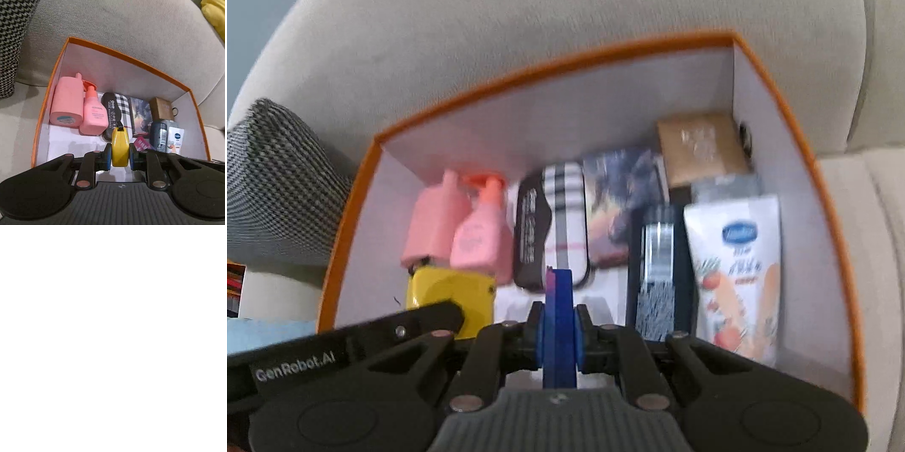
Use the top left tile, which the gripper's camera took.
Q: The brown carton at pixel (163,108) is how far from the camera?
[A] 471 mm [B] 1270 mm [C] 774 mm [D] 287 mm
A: D
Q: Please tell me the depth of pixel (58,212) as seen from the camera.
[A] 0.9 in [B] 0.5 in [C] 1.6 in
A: C
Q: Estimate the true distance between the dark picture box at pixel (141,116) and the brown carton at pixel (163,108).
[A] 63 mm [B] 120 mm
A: A
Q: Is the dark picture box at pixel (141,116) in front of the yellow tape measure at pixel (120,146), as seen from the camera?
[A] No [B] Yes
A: A
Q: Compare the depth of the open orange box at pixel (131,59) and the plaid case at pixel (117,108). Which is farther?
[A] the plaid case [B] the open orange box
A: A
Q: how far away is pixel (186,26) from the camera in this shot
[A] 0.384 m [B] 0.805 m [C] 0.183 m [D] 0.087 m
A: C
